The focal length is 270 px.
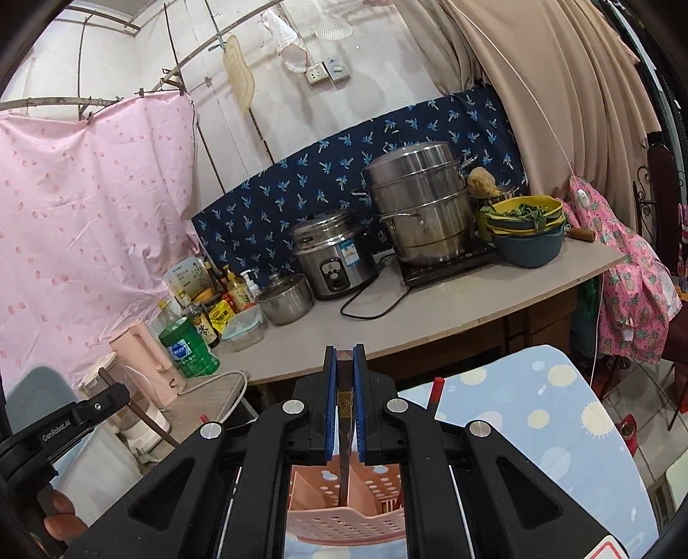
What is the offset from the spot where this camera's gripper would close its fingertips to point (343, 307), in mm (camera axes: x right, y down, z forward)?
(-8, 17, 660)

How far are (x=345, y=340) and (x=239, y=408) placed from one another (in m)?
0.334

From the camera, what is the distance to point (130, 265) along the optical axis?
0.720 m

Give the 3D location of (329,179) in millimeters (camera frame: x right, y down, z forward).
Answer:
(-64, -420, 963)

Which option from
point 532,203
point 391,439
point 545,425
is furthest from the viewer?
point 532,203

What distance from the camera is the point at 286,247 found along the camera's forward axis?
1.128m

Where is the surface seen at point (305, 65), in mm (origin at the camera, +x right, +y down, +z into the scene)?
(-143, -794, 689)

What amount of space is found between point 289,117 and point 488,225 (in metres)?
0.918

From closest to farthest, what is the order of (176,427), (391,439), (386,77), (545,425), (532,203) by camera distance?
1. (391,439)
2. (545,425)
3. (176,427)
4. (532,203)
5. (386,77)

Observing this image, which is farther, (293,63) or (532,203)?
(293,63)

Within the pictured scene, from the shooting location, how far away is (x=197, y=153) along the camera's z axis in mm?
1042

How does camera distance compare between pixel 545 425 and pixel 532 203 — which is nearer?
pixel 545 425

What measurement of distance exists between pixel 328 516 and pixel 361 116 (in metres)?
1.213

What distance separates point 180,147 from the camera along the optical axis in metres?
0.923

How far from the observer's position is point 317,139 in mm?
1004

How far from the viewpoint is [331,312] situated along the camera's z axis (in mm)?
803

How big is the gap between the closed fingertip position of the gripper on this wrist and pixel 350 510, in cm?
15.2

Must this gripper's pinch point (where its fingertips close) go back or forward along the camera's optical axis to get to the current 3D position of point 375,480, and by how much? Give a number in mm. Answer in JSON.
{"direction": "forward", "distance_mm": 111}

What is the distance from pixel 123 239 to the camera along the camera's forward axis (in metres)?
0.709

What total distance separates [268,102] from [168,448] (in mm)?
1295

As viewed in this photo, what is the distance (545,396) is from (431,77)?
3.969ft

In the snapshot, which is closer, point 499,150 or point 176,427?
point 176,427

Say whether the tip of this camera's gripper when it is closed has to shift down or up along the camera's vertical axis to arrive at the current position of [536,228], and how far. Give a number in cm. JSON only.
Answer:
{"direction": "up", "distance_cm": 17.5}

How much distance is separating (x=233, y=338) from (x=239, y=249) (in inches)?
20.83

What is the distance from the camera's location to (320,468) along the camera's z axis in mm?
239

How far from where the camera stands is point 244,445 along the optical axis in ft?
0.205

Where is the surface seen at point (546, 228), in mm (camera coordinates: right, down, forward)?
(471, -142, 485)
